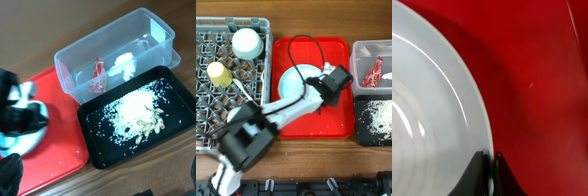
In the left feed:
the black tray located at (190, 111) how wide
Answer in cm. Tell me briefly.
17.6 cm, roughly.

distance from camera to the black tray located at (190, 111) in cm? Tell me briefly.
Maybe 41.1 cm.

length the black tray located at (190, 111) please
Answer in cm. Tell me briefly.
Approximately 27.0 cm.

